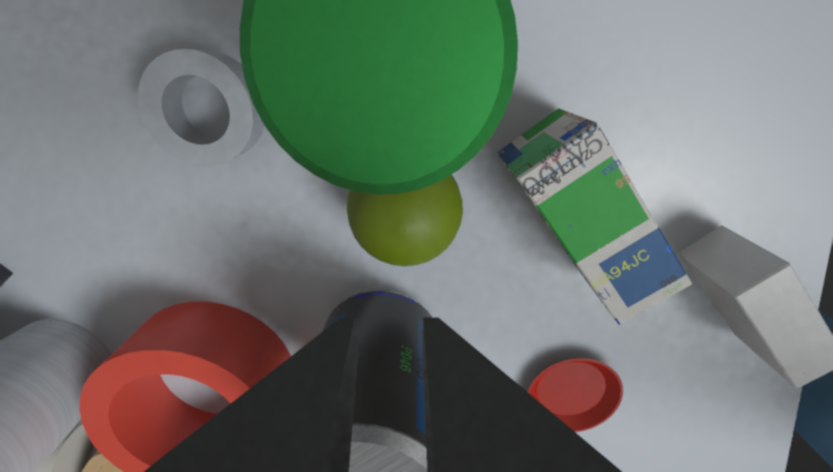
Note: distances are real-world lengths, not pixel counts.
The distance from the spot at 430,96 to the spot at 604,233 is 12 centimetres.
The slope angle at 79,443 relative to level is 90 degrees.
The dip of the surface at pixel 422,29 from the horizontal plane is 0 degrees.
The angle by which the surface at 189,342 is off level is 90 degrees.
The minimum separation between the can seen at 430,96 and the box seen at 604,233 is 3 centimetres.
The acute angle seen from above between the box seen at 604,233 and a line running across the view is 53 degrees.
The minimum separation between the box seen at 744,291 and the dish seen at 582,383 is 7 centimetres.
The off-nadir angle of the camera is 23 degrees.
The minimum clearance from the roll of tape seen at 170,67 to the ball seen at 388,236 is 5 centimetres.
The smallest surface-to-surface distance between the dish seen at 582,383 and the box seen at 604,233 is 5 centimetres.
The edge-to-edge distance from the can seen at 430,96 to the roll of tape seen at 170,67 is 4 centimetres.
